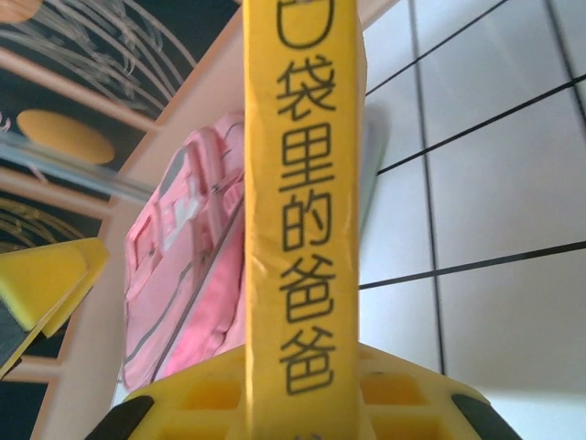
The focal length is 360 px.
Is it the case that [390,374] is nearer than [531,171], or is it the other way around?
[390,374]

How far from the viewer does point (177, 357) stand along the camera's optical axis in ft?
1.124

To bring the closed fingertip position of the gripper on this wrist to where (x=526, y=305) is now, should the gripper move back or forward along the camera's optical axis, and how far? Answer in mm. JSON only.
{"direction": "forward", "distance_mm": 104}

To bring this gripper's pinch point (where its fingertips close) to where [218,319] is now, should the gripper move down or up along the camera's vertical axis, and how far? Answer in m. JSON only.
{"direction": "down", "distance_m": 0.054}

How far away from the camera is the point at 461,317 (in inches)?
8.76

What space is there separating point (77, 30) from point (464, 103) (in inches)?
20.38

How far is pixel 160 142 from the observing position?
720mm

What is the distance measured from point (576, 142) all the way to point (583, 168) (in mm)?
17

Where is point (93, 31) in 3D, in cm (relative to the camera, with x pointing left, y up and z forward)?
(27.7, 26.7, 49.8)

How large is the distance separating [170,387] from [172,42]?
54.0 centimetres

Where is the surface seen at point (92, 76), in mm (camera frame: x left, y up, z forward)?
(322, 236, 575)

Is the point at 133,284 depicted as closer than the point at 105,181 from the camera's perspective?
Yes

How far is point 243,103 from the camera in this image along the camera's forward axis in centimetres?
59.6

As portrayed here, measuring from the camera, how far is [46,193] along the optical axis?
77.7 centimetres

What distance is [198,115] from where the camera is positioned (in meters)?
0.637

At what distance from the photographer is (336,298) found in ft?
0.155

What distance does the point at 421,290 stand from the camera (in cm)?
25.0

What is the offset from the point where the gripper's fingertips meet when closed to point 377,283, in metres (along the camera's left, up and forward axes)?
(-0.065, -0.012, 0.190)

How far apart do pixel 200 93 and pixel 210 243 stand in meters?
0.300

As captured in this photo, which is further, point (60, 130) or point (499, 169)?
point (60, 130)

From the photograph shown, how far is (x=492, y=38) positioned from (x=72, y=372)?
85.2 cm

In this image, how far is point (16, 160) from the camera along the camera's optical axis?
29.49 inches

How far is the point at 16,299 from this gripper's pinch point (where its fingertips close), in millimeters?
129

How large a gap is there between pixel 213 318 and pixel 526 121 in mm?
291

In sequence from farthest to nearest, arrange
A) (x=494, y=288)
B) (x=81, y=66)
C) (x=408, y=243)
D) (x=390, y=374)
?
(x=81, y=66)
(x=408, y=243)
(x=494, y=288)
(x=390, y=374)

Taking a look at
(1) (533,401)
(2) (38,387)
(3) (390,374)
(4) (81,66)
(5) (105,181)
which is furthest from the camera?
(5) (105,181)

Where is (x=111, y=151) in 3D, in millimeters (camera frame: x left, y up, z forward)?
(389, 154, 770)
